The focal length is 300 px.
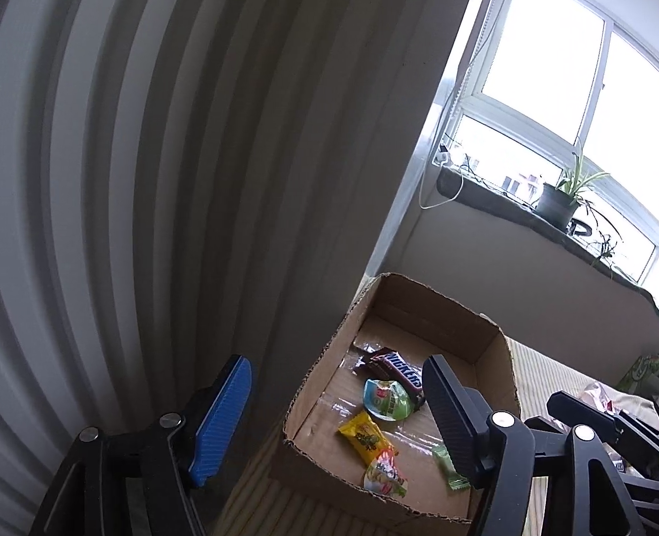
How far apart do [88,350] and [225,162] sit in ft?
0.611

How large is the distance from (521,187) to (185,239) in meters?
1.609

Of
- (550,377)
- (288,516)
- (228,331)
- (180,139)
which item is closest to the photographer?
(288,516)

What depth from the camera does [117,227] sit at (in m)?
0.163

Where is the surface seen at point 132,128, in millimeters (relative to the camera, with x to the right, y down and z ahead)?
(-118, -84, 140)

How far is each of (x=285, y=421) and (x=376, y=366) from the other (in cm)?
14.8

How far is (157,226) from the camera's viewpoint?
19.7 centimetres

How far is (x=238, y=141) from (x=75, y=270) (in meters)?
0.159

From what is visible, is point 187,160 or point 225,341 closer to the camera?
point 187,160

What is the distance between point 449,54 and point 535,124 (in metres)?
1.532

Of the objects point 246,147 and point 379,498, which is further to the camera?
point 246,147

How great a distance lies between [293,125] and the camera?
215 mm

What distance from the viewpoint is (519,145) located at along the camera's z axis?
4.129ft

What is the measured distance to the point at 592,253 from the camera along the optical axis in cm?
66.0

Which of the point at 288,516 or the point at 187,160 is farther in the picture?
the point at 187,160

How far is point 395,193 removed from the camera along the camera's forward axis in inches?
8.06

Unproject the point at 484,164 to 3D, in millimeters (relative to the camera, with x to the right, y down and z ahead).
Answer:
(802, -544, 1366)

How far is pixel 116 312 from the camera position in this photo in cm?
18.7

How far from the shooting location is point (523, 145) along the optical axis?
48.81 inches

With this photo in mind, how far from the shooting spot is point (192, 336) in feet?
0.992

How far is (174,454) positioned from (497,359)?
0.326 meters

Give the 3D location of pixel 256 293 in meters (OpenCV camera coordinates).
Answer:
(-0.069, 0.024, 0.284)

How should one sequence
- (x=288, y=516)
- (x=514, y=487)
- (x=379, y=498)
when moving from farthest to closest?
(x=288, y=516) > (x=379, y=498) > (x=514, y=487)
